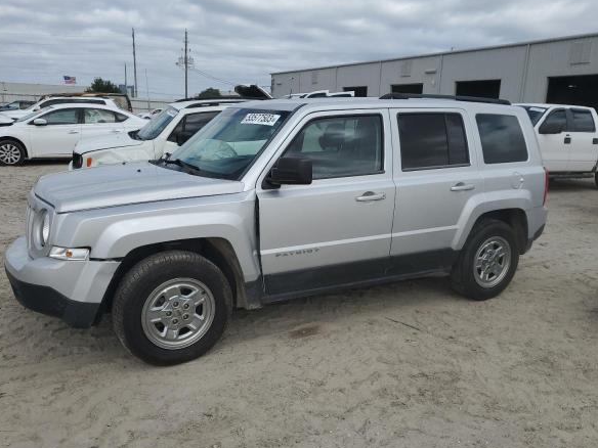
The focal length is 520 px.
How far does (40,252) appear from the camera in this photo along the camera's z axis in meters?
3.49

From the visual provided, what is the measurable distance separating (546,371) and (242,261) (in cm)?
238

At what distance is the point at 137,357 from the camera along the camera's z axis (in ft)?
11.9

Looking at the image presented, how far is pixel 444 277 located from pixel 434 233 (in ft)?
4.53

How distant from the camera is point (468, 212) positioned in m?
4.77

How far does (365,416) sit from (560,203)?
363 inches

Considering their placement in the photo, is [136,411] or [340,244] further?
[340,244]

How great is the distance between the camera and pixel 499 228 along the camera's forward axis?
5.04m

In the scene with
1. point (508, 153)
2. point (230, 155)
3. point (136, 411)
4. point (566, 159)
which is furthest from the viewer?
point (566, 159)

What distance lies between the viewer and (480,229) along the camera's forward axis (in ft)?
16.3

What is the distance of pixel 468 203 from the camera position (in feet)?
15.6

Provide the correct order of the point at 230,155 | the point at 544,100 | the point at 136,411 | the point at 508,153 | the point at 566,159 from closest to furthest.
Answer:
the point at 136,411 < the point at 230,155 < the point at 508,153 < the point at 566,159 < the point at 544,100

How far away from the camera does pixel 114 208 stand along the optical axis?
3425mm

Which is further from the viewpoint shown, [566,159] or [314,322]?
[566,159]

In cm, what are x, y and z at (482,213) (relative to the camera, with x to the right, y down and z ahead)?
(170, -10, 488)

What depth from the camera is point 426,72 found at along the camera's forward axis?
106ft

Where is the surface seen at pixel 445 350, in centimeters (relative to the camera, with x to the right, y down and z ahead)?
(116, 100, 417)

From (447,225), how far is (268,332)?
185 centimetres

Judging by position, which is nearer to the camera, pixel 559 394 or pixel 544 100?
pixel 559 394

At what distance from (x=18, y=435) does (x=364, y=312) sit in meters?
2.93

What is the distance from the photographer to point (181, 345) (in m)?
3.73

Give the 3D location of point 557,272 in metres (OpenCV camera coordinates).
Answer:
(3.03, 0.57, 6.20)

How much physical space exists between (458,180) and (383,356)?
1.73 meters
